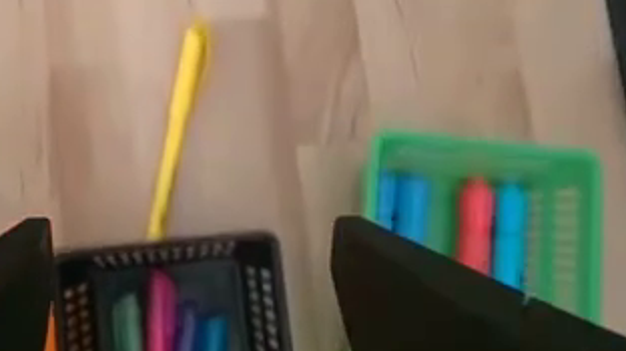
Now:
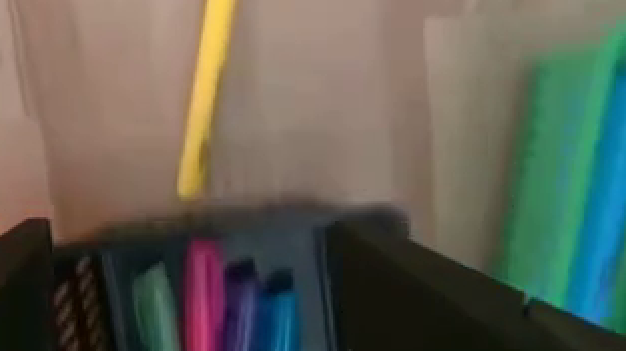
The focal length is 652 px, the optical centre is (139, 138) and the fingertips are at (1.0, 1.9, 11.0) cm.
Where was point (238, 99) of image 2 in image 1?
[187, 184]
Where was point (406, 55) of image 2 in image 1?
[286, 165]
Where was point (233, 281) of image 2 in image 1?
[181, 306]
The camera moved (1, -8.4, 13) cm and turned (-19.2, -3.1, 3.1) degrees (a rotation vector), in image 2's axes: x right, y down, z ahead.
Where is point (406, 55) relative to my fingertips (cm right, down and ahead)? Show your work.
Match in image 1: (286, 165)
Lens distortion: small
Corrected for the turn = (286, 165) rotated by (19.2, 3.1, -3.1) degrees = (327, -70)
Parallax in y = -70 - 55 = -125 px
Pixels from centre = -70 - 138 = -208 px
Depth = (focal length * move down - pixels from centre * move ahead) / parallax = (652 * (-8.4) - (-208) * 13) / (-125) = (-5476.8 - (-2704)) / (-125) = -2772.8 / (-125) = 22.2 cm
Right of the camera = (x - centre x) * depth / focal length = (406 - 139) * 22.2 / 652 = 9.1 cm
Down from the camera = (y - centre y) * depth / focal length = (55 - 138) * 22.2 / 652 = -2.8 cm
Offset = (right, down, depth) - fingertips = (9.1, -2.8, 22.2) - (1.0, 1.9, 11.0) = (8.1, -4.7, 11.2) cm
Is that point where the fingertips would close? no
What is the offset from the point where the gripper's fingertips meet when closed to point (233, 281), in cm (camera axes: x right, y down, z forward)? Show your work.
Match in image 1: (181, 306)
Lens distortion: small
Corrected for the turn = (181, 306) rotated by (19.2, 3.1, -3.1) degrees = (218, 81)
Parallax in y = 81 - 281 = -200 px
Pixels from centre = 81 - 138 = -57 px
Depth = (focal length * move down - pixels from centre * move ahead) / parallax = (652 * (-8.4) - (-57) * 13) / (-200) = (-5476.8 - (-741)) / (-200) = -4735.8 / (-200) = 23.7 cm
Right of the camera = (x - centre x) * depth / focal length = (233 - 139) * 23.7 / 652 = 3.4 cm
Down from the camera = (y - centre y) * depth / focal length = (281 - 138) * 23.7 / 652 = 5.2 cm
Offset = (right, down, depth) - fingertips = (3.4, 5.2, 23.7) - (1.0, 1.9, 11.0) = (2.4, 3.3, 12.7) cm
Is that point where the fingertips would close? no
